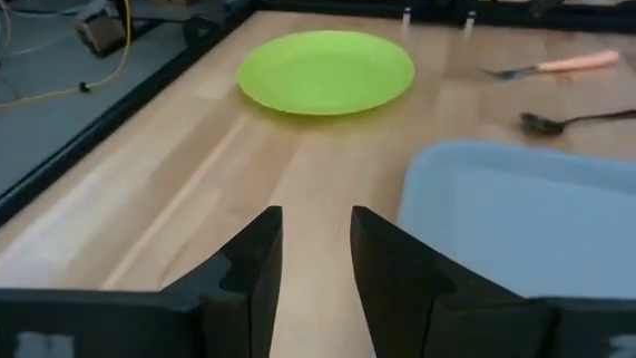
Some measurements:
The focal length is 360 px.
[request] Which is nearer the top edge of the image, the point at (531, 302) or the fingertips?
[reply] the fingertips
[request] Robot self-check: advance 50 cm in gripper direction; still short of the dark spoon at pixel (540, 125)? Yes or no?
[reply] no
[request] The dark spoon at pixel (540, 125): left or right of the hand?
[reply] right
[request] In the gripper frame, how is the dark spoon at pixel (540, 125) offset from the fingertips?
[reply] 28.2 cm to the right, 4.6 cm down, 30.0 cm forward
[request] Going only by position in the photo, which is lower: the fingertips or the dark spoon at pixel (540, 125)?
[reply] the fingertips
